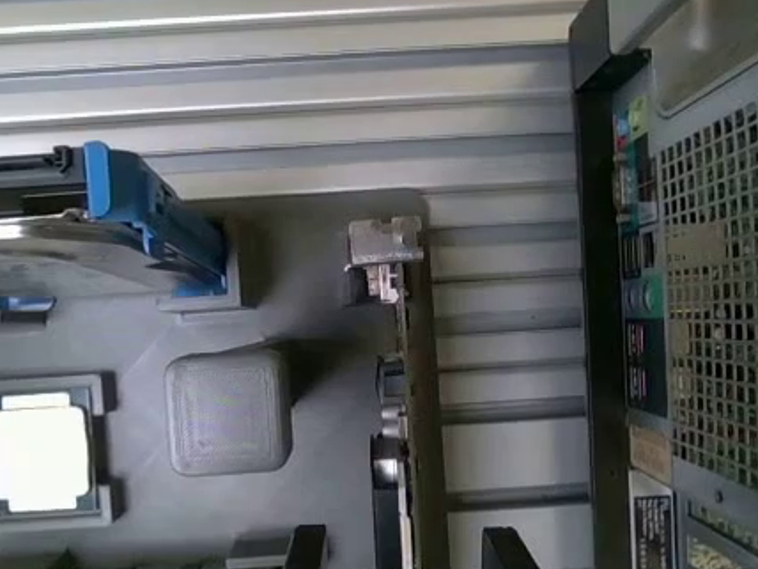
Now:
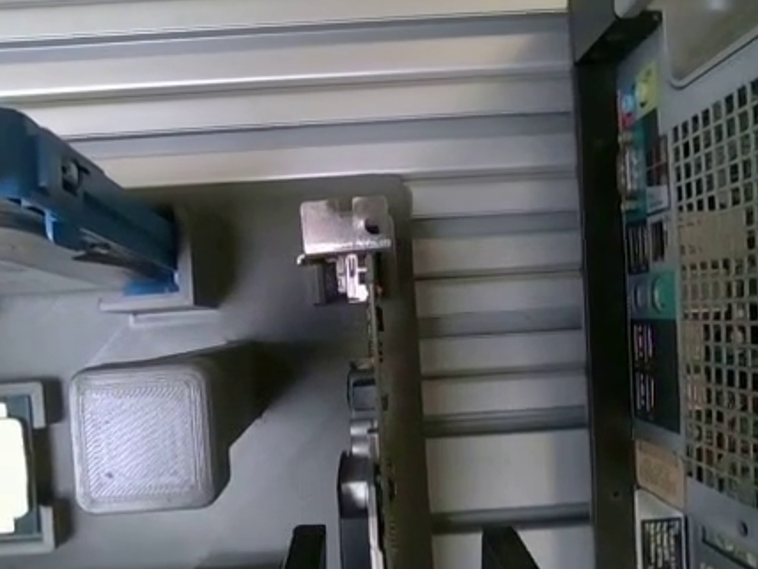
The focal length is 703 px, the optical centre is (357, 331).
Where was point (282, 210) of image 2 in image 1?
[313, 219]
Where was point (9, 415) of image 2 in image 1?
[72, 404]
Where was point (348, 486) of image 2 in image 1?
[379, 463]
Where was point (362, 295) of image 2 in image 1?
[393, 297]
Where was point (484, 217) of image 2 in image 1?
[494, 226]
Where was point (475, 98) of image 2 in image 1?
[486, 120]
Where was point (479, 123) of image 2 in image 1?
[489, 142]
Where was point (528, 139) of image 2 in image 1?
[533, 157]
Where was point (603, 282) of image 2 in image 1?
[600, 285]
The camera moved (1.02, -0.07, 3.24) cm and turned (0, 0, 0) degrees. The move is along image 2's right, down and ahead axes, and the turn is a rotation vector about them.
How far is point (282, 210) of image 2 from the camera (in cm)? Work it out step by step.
Same point in image 1: (313, 219)
Lens distortion: small
Without the rotation = (313, 219) rotated by (0, 0, 0) degrees = (313, 219)
Parallax in x = 313 - 282 = 31 px
Pixels from centre = 313 - 357 = -44 px
Depth = (focal length * move right - pixels from centre * move ahead) / parallax = (703 * 1.02 - (-44) * 3.24) / 31 = (717.06 - (-142.56)) / 31 = 859.62 / 31 = 27.7 cm
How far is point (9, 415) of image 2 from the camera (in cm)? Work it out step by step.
Same point in image 1: (72, 404)
Lens distortion: small
Without the rotation = (72, 404) rotated by (0, 0, 0) degrees = (72, 404)
Parallax in x = 72 - 9 = 63 px
Pixels from centre = 72 - 357 = -285 px
Depth = (focal length * move right - pixels from centre * move ahead) / parallax = (703 * 1.02 - (-285) * 3.24) / 63 = (717.06 - (-923.4)) / 63 = 1640.46 / 63 = 26.0 cm
